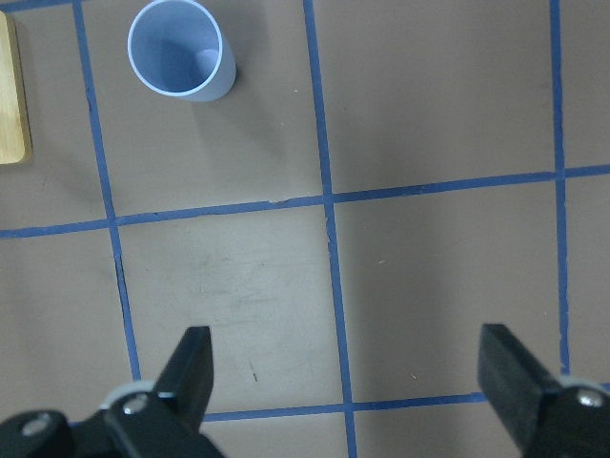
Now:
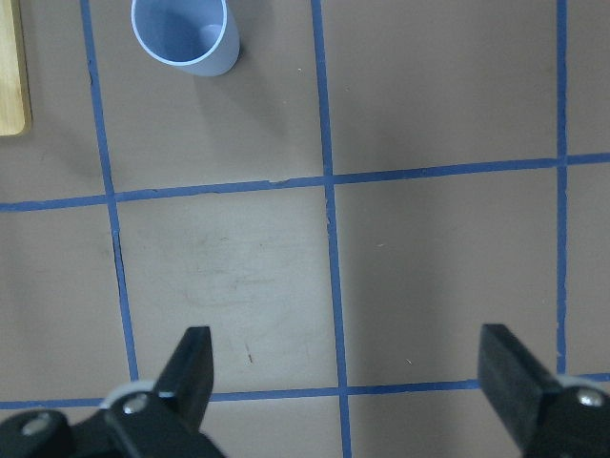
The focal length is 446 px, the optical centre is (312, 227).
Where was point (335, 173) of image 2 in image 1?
[334, 192]
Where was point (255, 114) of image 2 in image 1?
[254, 136]
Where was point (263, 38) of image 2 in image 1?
[259, 60]
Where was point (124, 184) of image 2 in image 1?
[125, 208]
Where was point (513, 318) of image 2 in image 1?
[516, 330]
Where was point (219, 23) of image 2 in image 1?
[215, 49]
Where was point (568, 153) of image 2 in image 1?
[566, 166]
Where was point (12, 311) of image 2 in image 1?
[17, 336]
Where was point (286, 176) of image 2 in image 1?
[286, 196]
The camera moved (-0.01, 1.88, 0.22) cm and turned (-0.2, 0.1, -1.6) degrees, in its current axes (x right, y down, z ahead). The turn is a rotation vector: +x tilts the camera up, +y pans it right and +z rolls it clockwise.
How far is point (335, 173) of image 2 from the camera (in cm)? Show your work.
In image 1: (334, 192)
Lens distortion: small
Without the rotation = (334, 192) rotated by (0.2, -0.1, 1.6) degrees = (334, 191)
Disparity in y = 191 - 173 = 18 px
Pixels from centre = 191 - 227 = -36 px
Depth = (focal length · move down - pixels from centre · move ahead) / disparity = (446 · 1.88 - (-36) · 0.22) / 18 = (838.48 - (-7.92)) / 18 = 846.4 / 18 = 47.0 cm
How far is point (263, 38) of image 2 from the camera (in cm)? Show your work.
In image 1: (259, 60)
Lens distortion: small
Without the rotation = (259, 60) rotated by (0.2, -0.1, 1.6) degrees = (263, 57)
Disparity in y = 57 - 38 = 19 px
Pixels from centre = 57 - 227 = -170 px
Depth = (focal length · move down - pixels from centre · move ahead) / disparity = (446 · 1.88 - (-170) · 0.22) / 19 = (838.48 - (-37.4)) / 19 = 875.88 / 19 = 46.1 cm
